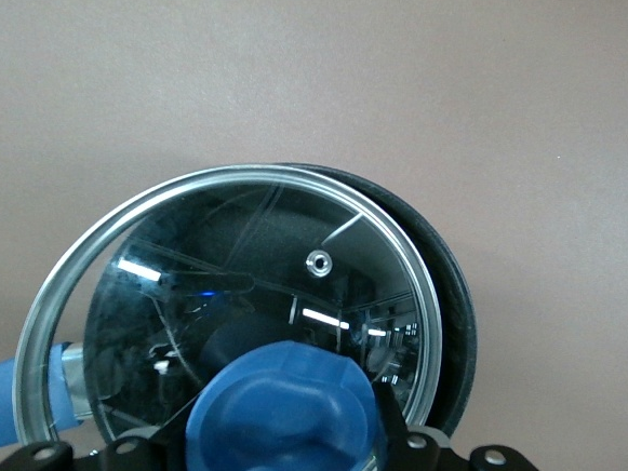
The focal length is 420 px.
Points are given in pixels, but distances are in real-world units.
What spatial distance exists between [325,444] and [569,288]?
23.2 centimetres

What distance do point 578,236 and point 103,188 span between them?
305mm

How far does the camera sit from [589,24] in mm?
257

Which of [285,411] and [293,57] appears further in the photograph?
[293,57]

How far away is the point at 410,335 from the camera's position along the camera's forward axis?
0.18 m

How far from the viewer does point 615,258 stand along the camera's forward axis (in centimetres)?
27.9

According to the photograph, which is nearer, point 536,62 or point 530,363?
point 536,62

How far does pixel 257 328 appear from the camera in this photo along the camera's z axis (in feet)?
0.58

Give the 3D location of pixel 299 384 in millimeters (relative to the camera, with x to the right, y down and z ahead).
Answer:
(-4, 45, 125)

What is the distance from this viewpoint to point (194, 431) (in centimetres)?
12.1

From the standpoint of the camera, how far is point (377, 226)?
0.17 metres

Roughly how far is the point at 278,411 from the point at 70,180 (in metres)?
0.20

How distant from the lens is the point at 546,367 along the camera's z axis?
287mm

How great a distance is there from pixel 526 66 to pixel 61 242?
30.5 centimetres

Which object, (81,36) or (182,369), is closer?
(182,369)

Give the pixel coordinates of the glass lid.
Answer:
(245, 260)

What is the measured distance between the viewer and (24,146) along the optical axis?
244 millimetres

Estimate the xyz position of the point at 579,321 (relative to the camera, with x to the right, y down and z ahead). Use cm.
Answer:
(18.5, 6.0, 28.4)
